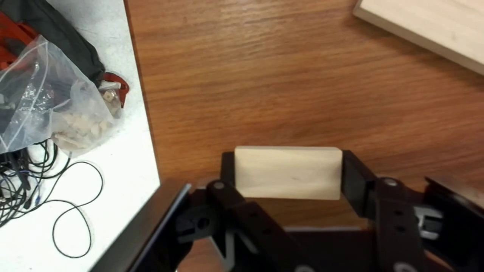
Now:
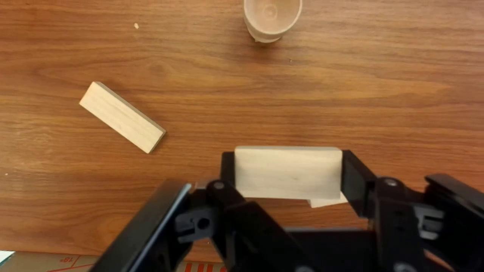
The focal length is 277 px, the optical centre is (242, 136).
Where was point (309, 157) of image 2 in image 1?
moved
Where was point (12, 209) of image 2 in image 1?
hidden
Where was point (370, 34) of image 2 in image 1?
out of view
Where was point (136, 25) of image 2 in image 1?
out of view
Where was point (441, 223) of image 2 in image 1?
on the gripper
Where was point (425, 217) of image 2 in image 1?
on the gripper
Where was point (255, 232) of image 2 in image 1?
on the gripper
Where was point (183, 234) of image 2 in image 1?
on the gripper
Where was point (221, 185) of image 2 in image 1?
on the gripper
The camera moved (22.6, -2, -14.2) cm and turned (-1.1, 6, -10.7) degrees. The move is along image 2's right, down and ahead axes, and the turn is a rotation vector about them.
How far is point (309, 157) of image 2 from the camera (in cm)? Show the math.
Same point in image 1: it moved, so can't triangulate
Estimated depth ~ 16.2 cm
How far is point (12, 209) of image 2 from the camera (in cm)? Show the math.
Same point in image 1: hidden, so can't triangulate
Estimated depth ~ 33.8 cm
